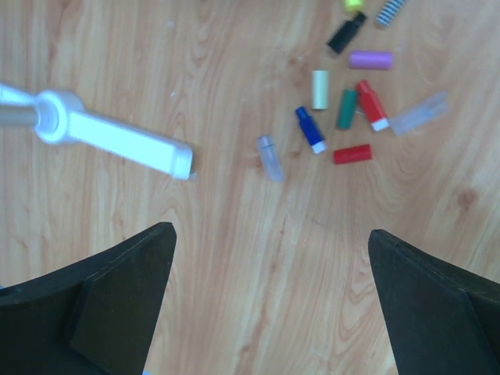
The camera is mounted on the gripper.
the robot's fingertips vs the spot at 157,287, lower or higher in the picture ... higher
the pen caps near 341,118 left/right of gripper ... right
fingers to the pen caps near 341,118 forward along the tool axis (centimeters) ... 14
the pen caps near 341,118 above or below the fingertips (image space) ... above
